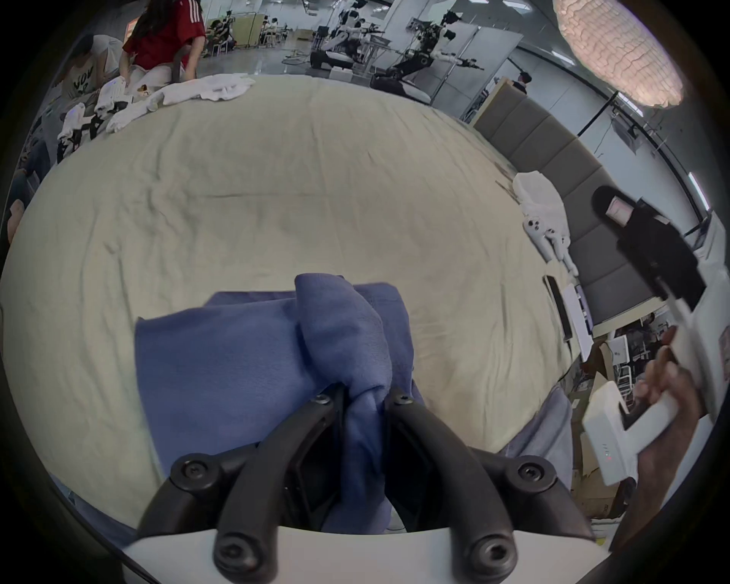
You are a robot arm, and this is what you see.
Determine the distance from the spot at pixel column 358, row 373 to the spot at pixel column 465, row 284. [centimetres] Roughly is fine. Approximately 23 centimetres.
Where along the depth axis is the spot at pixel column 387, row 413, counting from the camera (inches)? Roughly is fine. 3 inches, roughly.
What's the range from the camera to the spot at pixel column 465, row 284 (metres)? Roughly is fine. Somewhere near 0.28 metres.
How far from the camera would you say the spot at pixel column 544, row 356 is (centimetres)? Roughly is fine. Looks like 29 centimetres.
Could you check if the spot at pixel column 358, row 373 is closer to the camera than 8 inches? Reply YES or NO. YES
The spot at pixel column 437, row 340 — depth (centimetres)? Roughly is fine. The spot at pixel column 437, row 340 sits about 22 centimetres away.
